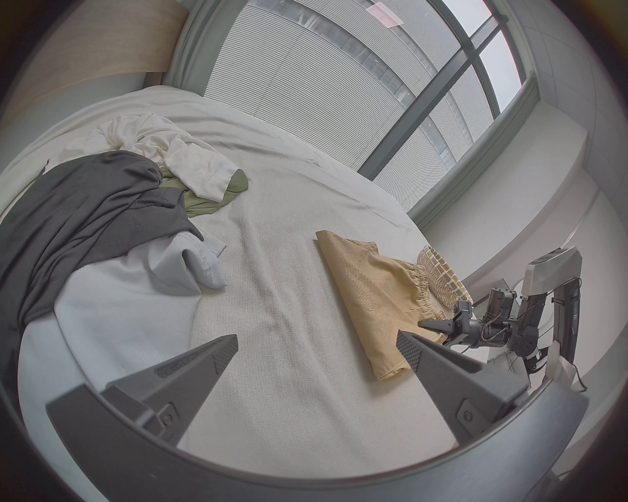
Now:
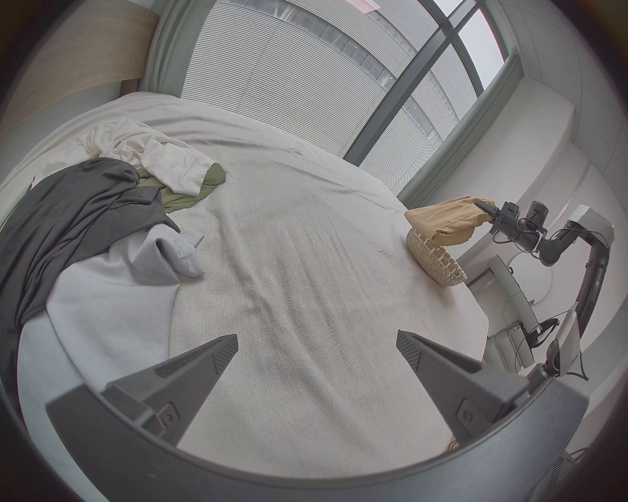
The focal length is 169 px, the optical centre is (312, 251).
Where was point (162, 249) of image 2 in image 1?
[187, 260]
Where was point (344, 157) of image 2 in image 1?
[359, 171]
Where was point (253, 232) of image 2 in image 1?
[274, 245]
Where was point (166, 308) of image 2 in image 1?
[187, 320]
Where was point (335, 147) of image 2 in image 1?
[350, 160]
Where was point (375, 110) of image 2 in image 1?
[392, 126]
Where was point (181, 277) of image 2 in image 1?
[203, 289]
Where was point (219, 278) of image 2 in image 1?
[240, 291]
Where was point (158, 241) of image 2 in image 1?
[184, 252]
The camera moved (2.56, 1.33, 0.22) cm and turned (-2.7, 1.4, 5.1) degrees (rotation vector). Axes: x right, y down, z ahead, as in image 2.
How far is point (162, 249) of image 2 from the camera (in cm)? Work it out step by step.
Same point in image 1: (187, 260)
Lens distortion: too large to triangulate
Estimated depth ~ 12.7 cm
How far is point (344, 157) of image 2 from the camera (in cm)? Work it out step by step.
Same point in image 1: (359, 171)
Lens distortion: too large to triangulate
Estimated depth ~ 135.0 cm
